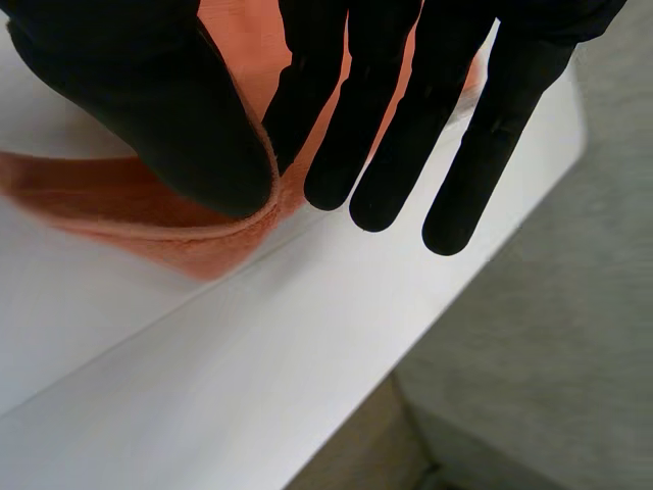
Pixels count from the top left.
Pixel column 562, row 411 lies at roughly 90.7 cm from the camera.
Depth-wise, of pixel column 338, row 417 and pixel column 113, row 149, the nearer is pixel column 113, row 149.
distance from pixel column 113, row 149 to pixel column 562, row 411 is roughly 106.0 cm
Pixel column 517, row 431 lies at a distance from pixel column 645, row 355 of about 43.5 cm.
The nearer to the camera, of pixel column 645, row 355 and pixel column 229, row 474, is pixel column 229, row 474.
